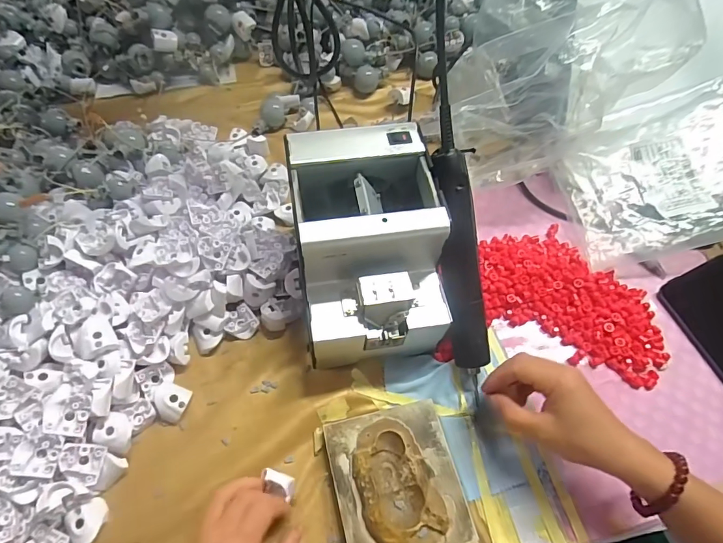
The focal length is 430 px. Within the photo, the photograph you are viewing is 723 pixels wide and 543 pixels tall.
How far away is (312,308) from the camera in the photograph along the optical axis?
38.1cm

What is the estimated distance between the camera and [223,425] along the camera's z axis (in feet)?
1.319

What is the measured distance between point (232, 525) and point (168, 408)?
0.127m

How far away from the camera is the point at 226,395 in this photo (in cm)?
41.6

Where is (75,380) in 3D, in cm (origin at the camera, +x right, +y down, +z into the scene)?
(-25.2, 9.6, 37.2)

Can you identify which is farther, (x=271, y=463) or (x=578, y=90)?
(x=578, y=90)

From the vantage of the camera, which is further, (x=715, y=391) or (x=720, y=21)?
(x=720, y=21)

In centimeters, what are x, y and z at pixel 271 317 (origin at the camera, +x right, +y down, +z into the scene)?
(-9.1, 4.6, 43.4)

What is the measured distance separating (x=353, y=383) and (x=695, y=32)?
0.522 metres

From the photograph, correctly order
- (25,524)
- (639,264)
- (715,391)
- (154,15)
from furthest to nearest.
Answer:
1. (154,15)
2. (639,264)
3. (715,391)
4. (25,524)

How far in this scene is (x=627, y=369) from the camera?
1.497 feet

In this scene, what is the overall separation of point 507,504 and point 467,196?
0.276 m

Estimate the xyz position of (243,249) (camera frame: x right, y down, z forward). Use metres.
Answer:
(-0.121, -0.022, 0.438)

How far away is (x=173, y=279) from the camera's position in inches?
16.54

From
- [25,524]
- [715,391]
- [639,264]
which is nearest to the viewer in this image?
[25,524]

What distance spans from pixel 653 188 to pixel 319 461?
51.0 cm

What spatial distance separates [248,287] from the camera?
44.1 centimetres

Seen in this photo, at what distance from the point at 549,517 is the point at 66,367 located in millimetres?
442

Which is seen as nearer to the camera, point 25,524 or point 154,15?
point 25,524

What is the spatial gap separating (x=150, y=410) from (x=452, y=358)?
0.949ft

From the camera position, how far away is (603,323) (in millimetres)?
469

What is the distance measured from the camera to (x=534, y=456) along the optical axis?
403mm

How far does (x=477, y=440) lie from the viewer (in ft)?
1.337
